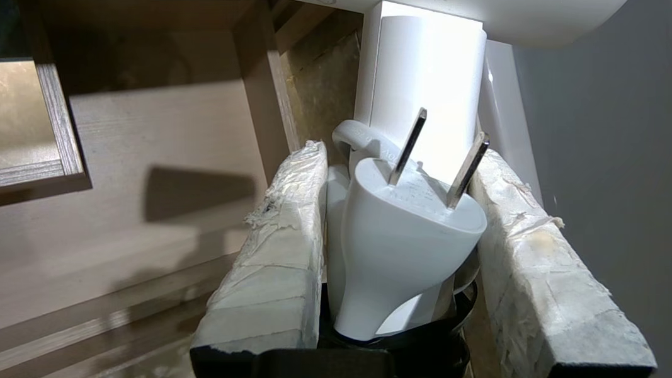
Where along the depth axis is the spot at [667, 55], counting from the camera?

28 in.

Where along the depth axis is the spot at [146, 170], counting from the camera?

23 in.

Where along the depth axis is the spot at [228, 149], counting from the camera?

25 in.

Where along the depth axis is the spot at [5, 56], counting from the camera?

18 in.

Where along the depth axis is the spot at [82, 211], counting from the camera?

22 in.

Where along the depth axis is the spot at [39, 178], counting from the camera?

18 in.

